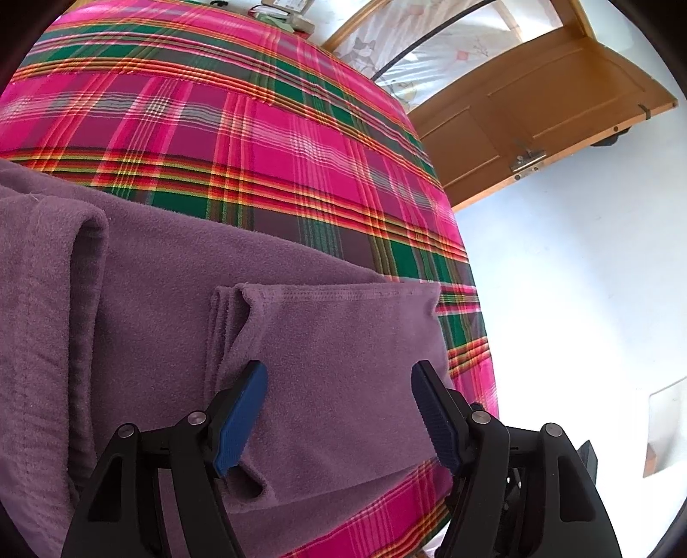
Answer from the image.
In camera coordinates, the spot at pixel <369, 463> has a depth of 5.2 inches.
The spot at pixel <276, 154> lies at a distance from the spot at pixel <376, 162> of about 5.7 inches.
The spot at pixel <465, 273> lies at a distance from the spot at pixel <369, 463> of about 12.0 inches.
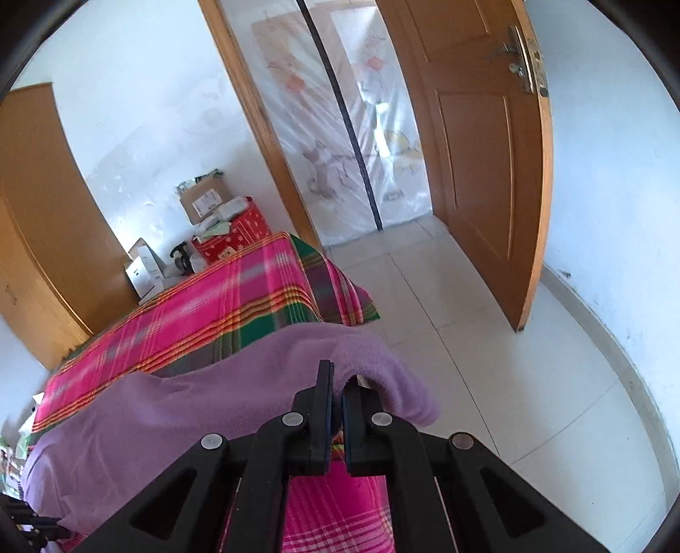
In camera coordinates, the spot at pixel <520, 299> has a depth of 29.6 inches.
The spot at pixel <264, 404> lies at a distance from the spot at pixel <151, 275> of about 53.1 inches.
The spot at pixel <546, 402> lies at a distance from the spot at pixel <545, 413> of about 1.5 inches.
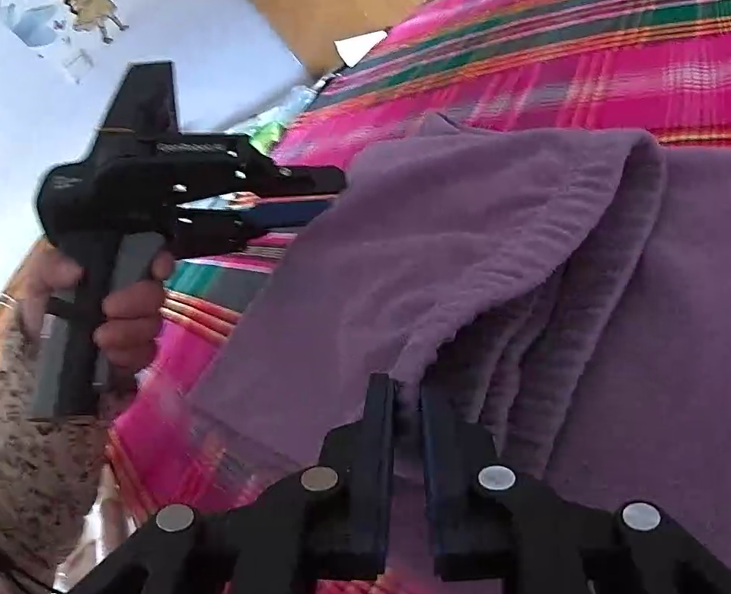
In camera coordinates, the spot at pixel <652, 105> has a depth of 8.0 inches.
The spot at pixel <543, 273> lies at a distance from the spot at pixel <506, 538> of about 3.5 inches.
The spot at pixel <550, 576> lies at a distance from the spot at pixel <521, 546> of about 0.3 inches.
